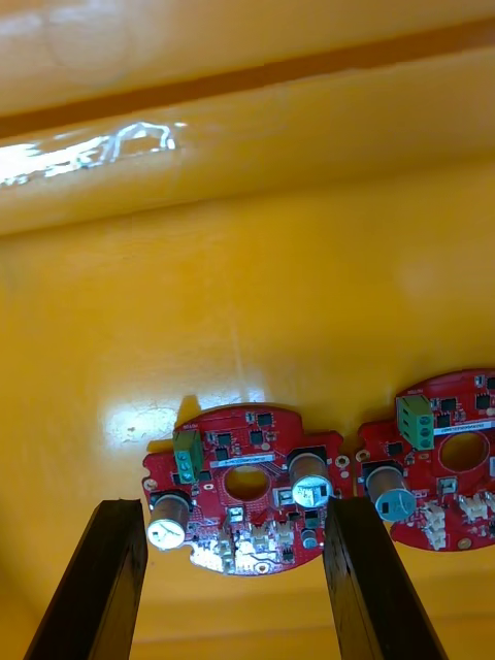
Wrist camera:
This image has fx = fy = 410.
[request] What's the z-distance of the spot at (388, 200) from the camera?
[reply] 0.129m
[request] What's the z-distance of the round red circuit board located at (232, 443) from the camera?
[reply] 0.171m
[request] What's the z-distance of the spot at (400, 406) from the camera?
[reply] 0.160m
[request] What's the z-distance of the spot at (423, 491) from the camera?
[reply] 0.175m
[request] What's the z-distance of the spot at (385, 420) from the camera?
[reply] 0.168m
